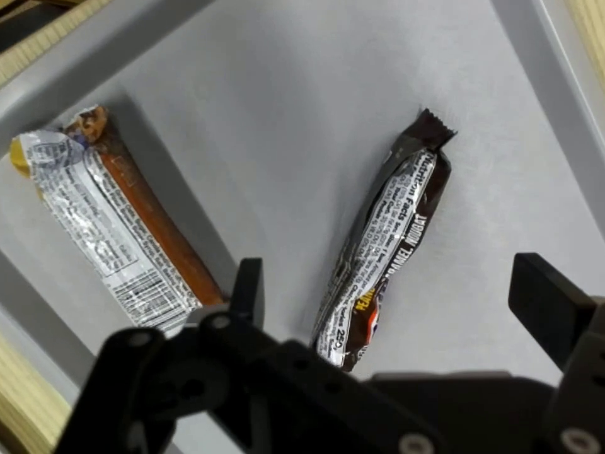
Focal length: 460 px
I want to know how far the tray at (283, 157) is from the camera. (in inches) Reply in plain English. It's about 8.8 in away.
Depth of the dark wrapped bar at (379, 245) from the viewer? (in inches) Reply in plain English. That's 8.3 in.
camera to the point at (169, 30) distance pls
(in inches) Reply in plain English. Approximately 8.0 in.
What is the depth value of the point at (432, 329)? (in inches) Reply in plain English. 10.0 in.
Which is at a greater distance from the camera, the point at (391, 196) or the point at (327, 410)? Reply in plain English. My answer is the point at (391, 196).
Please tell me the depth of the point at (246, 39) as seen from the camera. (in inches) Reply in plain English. I'd say 8.1 in.
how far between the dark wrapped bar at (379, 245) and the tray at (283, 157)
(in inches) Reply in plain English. Best guess: 2.4 in.
